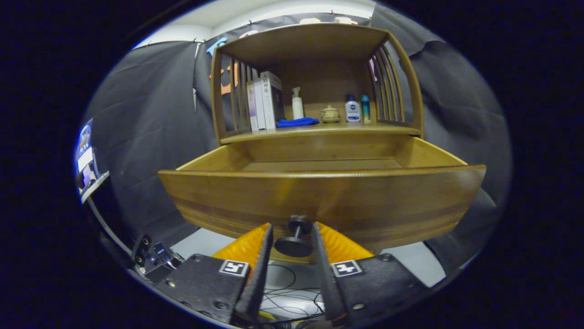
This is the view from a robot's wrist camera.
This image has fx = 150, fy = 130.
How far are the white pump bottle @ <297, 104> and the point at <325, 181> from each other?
Around 0.555 metres
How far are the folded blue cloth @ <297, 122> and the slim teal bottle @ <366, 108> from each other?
Around 0.318 metres
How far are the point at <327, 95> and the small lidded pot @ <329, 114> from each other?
Around 0.133 metres
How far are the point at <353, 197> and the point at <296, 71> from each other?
Around 0.687 metres
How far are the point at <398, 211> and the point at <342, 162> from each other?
Around 0.311 metres
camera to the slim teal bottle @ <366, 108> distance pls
Around 0.547 metres
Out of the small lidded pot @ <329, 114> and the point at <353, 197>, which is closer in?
The point at <353, 197>
